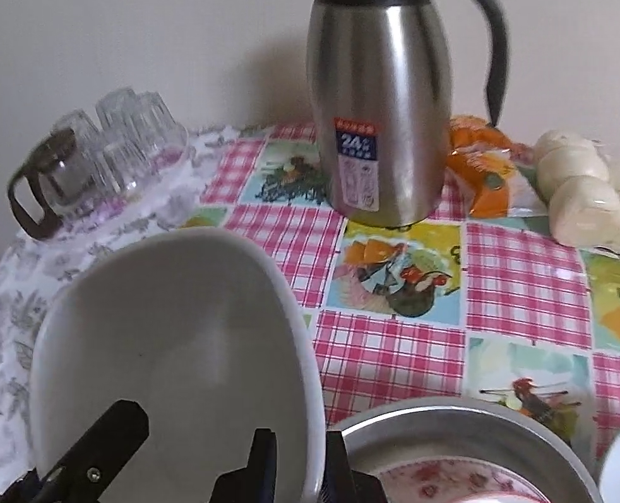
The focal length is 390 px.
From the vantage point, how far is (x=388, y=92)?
0.281 metres

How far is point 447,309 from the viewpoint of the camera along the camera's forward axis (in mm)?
310

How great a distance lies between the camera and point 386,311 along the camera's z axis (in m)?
0.316

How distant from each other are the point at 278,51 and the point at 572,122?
0.396m

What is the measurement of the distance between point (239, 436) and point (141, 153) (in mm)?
410

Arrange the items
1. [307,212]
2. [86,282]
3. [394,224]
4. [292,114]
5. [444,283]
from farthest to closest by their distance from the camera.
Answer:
[292,114] → [307,212] → [394,224] → [444,283] → [86,282]

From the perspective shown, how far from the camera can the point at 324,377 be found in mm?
285

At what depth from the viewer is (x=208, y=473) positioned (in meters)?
0.137

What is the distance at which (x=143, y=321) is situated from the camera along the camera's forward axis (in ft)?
0.483

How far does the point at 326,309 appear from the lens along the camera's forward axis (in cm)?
32.3

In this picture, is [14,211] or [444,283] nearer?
[444,283]

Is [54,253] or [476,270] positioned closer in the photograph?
[476,270]

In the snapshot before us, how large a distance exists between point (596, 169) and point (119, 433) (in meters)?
0.435

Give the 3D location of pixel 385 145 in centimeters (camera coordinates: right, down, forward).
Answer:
(6.1, -8.9, 31.0)

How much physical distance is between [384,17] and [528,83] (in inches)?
11.02

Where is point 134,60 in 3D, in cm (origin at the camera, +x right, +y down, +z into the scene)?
(-25.3, -30.6, 49.8)

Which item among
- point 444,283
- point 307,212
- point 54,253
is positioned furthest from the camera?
point 54,253

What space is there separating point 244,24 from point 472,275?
0.409m

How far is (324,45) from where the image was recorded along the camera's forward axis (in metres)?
0.276

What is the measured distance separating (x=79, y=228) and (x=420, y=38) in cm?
45.2

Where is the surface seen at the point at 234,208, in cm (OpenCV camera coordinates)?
(-8.3, -5.0, 42.7)

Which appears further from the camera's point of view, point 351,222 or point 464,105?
point 464,105

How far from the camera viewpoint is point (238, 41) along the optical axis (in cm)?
46.5
